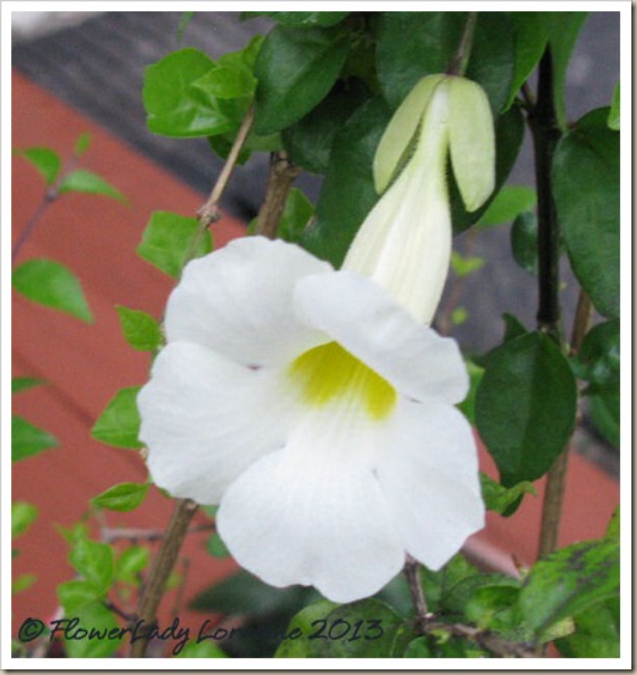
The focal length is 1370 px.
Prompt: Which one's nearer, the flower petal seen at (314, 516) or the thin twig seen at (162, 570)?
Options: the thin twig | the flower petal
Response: the flower petal

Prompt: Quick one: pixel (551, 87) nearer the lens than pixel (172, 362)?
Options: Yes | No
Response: No

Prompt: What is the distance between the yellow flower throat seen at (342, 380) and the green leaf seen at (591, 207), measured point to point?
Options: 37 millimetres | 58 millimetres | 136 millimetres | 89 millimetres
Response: 37 millimetres

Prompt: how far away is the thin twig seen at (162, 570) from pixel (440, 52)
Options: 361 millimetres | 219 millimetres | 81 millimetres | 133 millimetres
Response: 81 millimetres

